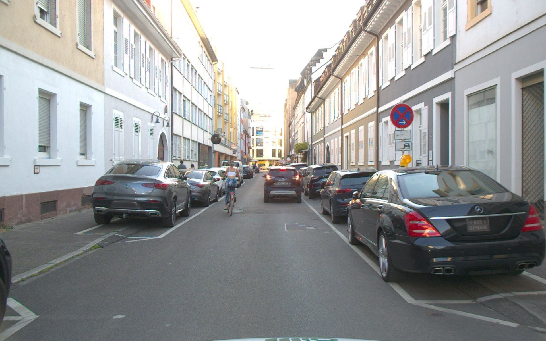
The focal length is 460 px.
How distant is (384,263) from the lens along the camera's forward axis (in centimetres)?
710

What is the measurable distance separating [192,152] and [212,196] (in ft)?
59.9

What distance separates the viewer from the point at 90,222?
12480 millimetres

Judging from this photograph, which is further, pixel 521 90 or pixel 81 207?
pixel 81 207

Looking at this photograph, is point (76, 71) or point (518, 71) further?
point (76, 71)

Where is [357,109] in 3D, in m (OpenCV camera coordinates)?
(4.99, -3.50, 28.74)

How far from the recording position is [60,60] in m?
13.2

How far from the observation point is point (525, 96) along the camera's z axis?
10.2m

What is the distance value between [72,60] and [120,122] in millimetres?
4652

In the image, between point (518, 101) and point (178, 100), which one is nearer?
point (518, 101)

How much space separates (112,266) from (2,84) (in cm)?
577

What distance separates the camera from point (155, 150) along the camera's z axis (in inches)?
950

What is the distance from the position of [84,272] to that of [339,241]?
5.13 metres

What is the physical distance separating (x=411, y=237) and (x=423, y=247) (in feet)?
0.59

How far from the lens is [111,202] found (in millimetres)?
11230

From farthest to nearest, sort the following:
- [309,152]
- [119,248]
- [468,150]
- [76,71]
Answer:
[309,152], [76,71], [468,150], [119,248]

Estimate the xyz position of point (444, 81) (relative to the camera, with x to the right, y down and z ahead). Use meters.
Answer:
(5.24, -2.57, 14.40)

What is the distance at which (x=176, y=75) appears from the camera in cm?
2980

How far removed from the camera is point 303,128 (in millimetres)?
72061

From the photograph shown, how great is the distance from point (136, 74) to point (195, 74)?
57.4 ft

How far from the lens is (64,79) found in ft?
44.2

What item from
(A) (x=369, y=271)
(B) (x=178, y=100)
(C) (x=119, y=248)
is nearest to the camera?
(A) (x=369, y=271)

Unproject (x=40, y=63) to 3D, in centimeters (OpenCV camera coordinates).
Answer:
(-612, -258, 1187)
